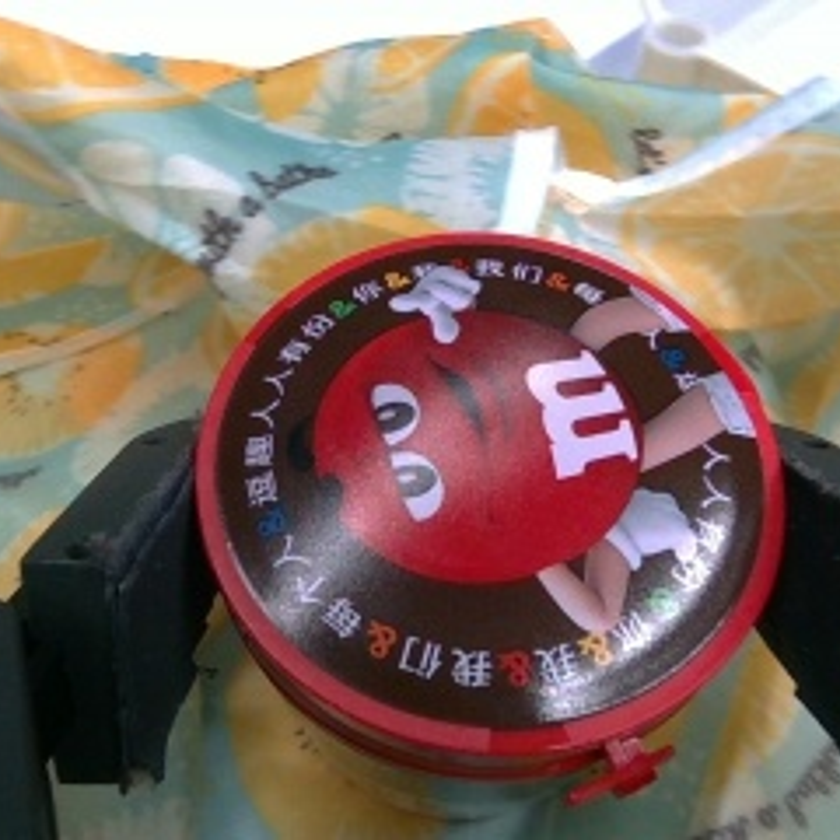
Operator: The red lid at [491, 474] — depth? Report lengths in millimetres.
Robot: approx. 77 mm
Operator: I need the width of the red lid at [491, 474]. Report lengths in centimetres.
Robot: approx. 5.8 cm
